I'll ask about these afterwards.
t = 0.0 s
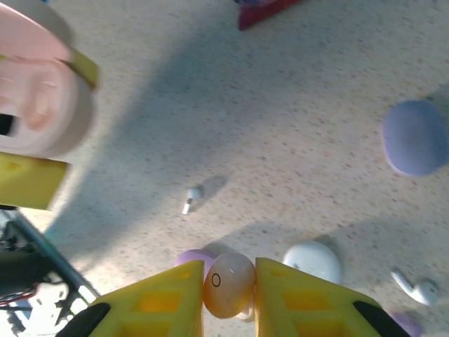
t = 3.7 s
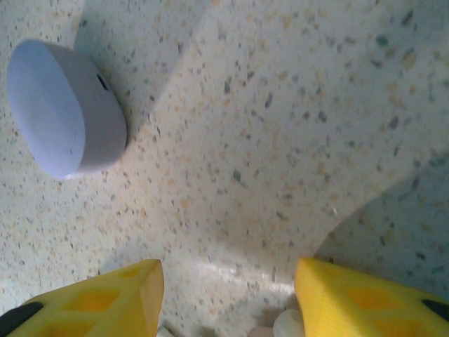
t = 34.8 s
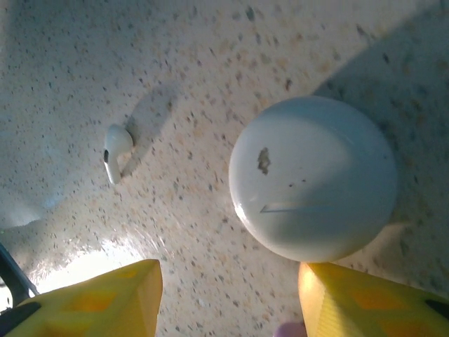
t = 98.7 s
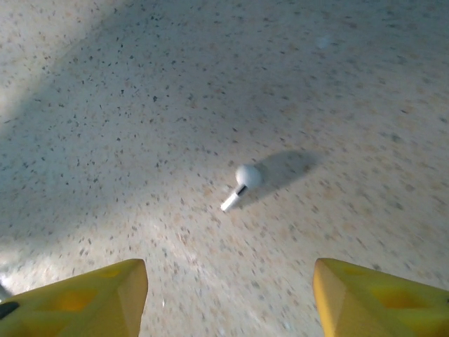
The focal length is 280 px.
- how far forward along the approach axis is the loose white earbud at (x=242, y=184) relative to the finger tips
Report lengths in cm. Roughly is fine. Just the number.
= 8
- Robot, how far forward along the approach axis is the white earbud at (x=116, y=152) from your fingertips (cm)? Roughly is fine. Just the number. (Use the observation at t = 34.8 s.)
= 6
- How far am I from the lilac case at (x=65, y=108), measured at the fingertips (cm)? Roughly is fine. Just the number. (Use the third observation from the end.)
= 8
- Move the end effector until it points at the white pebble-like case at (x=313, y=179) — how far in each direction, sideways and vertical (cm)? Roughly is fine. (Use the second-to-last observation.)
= right 2, then up 4
